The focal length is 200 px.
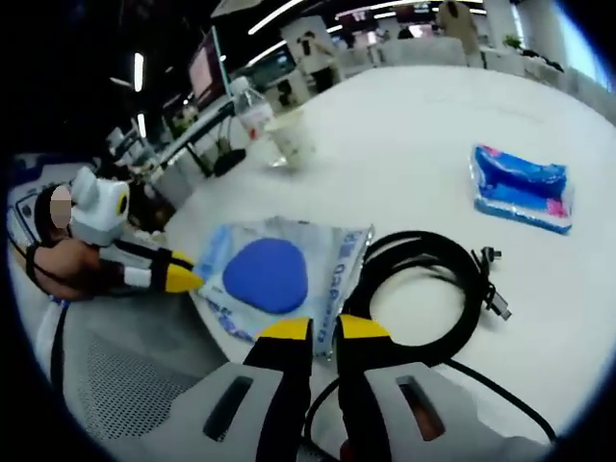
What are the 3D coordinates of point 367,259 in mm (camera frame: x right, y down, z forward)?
(40, 27, 161)

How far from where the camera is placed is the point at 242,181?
1.234 feet

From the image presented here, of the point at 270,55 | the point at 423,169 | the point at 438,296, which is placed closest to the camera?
the point at 438,296

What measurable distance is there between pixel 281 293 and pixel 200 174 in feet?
5.430

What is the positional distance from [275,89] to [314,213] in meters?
4.396

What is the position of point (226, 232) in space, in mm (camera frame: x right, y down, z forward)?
(-118, 9, 248)

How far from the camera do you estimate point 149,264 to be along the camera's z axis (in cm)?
16.1

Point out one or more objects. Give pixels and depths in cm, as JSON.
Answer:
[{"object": "packet", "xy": [279, 274], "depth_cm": 17.7}]

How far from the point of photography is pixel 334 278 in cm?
14.6

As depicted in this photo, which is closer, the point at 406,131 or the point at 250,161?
the point at 406,131

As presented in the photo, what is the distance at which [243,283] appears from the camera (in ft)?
0.614

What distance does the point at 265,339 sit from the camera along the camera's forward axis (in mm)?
81

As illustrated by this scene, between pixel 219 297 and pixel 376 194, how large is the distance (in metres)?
0.202

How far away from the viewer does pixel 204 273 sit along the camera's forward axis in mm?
215

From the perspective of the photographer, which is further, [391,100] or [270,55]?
[270,55]

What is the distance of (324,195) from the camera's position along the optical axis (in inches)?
9.65

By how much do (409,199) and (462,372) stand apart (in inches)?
6.48

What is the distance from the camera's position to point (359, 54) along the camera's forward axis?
2.030 m
